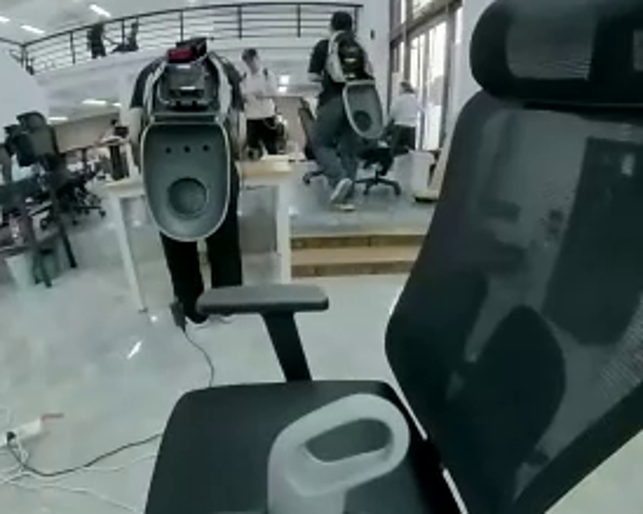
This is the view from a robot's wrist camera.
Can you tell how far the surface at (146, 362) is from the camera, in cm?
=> Approx. 162.0 cm
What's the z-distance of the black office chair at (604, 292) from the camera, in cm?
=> Approx. 27.9 cm
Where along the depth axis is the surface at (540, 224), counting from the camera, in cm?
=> Approx. 37.8 cm
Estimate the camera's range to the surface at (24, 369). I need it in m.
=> Approx. 1.544 m
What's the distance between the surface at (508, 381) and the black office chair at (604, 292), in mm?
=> Approx. 150 mm
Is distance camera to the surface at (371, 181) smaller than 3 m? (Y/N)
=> N
